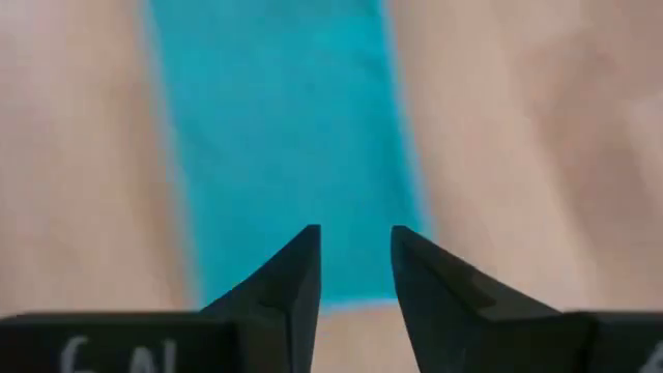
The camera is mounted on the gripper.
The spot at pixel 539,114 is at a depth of 19 cm.
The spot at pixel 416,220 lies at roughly 19 cm from the camera.
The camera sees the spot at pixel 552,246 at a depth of 19 cm.
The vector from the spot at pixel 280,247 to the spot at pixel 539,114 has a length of 17 cm.
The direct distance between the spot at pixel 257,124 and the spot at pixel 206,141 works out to 3 cm.
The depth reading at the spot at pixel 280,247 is 20 cm.
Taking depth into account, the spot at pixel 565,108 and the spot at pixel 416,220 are 11 cm apart.
